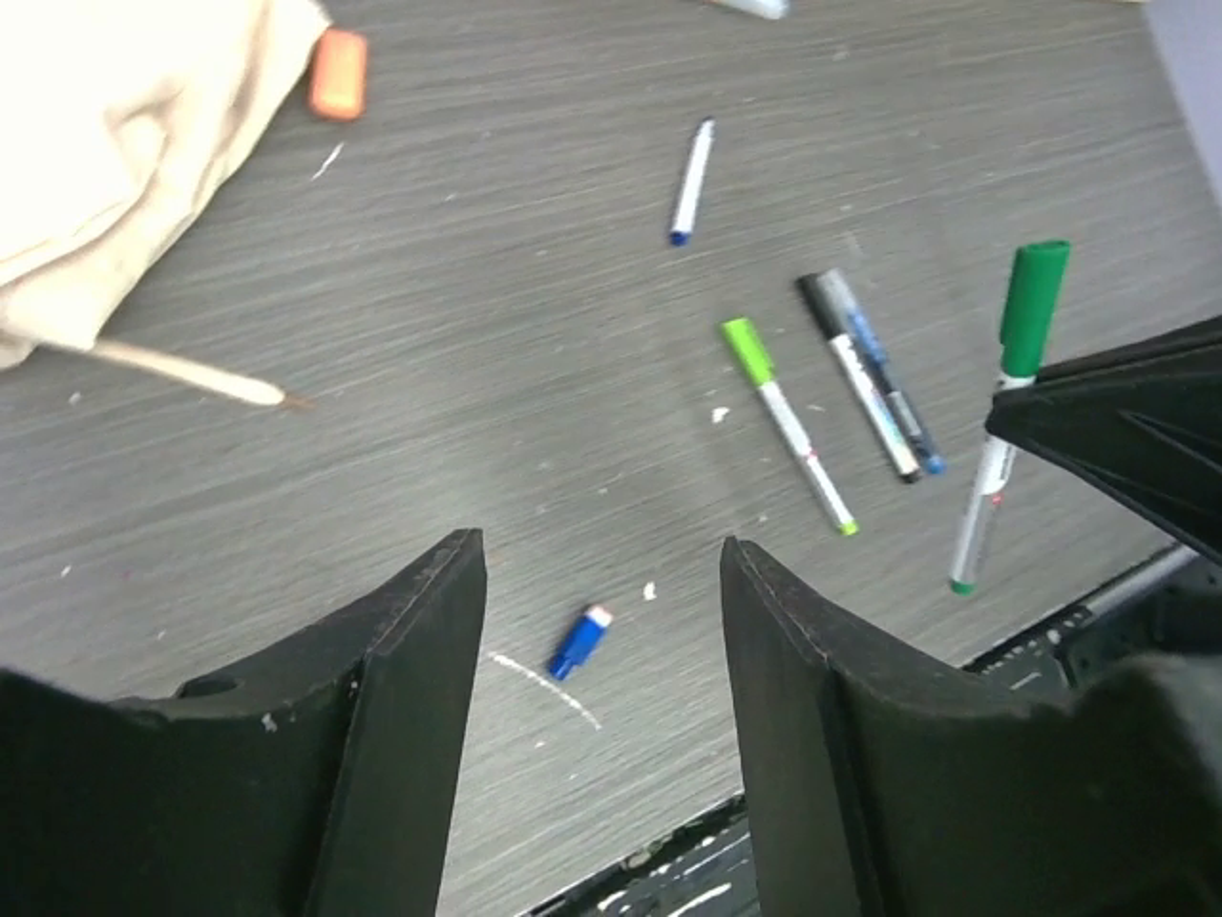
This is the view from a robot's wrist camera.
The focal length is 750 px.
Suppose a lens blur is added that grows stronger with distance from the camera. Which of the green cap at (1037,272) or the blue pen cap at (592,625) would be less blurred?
the green cap
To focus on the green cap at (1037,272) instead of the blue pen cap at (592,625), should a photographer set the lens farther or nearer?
nearer
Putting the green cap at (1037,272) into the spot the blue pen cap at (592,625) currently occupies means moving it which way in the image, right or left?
left
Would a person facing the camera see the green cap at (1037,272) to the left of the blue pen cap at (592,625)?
yes
